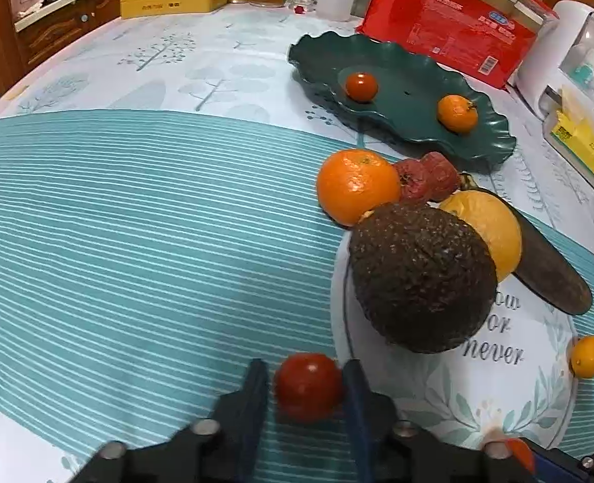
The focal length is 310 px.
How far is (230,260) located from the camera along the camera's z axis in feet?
0.495

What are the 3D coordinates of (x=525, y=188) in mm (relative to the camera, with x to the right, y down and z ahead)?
(227, -63, 252)

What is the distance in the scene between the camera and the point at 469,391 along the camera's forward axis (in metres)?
0.129

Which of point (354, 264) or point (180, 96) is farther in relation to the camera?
point (180, 96)

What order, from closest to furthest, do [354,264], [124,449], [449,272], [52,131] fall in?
[124,449], [449,272], [354,264], [52,131]

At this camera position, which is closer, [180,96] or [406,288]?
[406,288]

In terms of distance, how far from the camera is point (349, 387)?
0.097 meters

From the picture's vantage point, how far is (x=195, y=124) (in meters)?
0.210

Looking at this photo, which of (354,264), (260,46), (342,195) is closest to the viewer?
(354,264)

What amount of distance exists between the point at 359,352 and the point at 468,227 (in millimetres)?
73

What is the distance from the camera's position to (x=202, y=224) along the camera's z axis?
160 millimetres

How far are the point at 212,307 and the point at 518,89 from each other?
703 mm

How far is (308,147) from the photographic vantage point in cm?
21.1

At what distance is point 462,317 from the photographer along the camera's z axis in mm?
100

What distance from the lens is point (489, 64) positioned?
1.308 ft

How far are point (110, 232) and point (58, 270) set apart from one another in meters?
0.037

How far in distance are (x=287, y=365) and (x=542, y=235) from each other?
188mm

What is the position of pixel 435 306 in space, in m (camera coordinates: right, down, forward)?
(0.048, 0.021, 0.099)

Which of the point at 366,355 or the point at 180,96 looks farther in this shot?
the point at 180,96

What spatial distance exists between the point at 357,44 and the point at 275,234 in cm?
30.3

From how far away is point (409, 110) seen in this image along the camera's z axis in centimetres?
26.3

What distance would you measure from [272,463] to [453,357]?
0.104 meters

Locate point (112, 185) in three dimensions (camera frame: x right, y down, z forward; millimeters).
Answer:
(-113, -39, 168)
